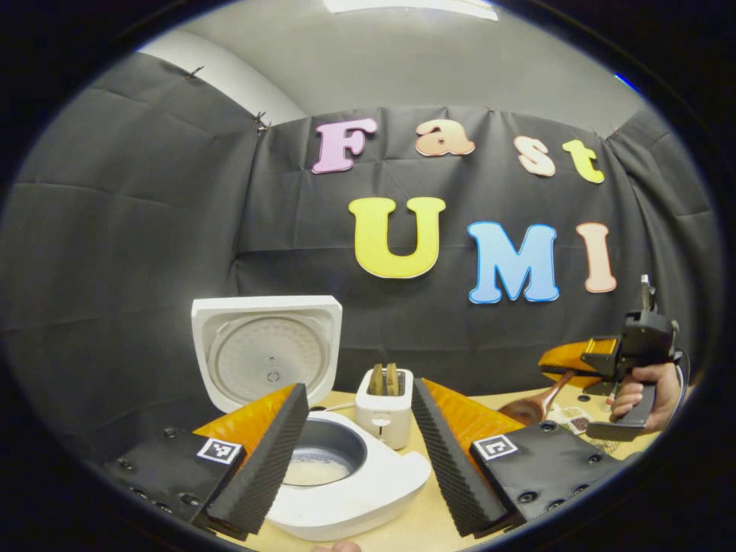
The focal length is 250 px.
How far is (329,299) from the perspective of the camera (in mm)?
426

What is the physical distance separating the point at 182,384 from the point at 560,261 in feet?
4.908

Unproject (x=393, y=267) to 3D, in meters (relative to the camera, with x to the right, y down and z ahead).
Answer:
(0.089, -0.035, 0.847)

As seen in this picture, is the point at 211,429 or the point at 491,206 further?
the point at 491,206

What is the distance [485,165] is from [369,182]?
0.478 meters

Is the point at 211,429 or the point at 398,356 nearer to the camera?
the point at 211,429

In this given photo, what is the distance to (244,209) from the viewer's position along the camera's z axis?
3.260 feet

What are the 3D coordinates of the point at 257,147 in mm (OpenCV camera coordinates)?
(-569, -768, 1020)

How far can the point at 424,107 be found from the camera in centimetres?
87.3

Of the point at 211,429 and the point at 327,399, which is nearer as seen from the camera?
the point at 211,429

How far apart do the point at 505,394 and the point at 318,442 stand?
0.715 m

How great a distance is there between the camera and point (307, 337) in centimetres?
40.7

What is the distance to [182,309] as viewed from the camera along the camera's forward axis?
695 mm

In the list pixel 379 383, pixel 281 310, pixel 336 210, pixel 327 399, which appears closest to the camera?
pixel 281 310

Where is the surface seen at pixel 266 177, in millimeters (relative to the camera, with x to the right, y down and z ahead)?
(-468, -526, 987)

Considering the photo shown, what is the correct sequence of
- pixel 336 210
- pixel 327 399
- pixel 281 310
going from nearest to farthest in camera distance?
pixel 281 310, pixel 327 399, pixel 336 210

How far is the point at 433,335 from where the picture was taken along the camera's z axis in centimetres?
81.3

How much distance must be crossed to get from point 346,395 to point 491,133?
4.439ft

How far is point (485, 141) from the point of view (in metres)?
0.797

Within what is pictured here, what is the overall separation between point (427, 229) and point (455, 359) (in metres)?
0.532

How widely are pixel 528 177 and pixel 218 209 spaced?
1.276 metres

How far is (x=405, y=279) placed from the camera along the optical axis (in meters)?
0.843

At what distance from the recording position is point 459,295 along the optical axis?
802 millimetres
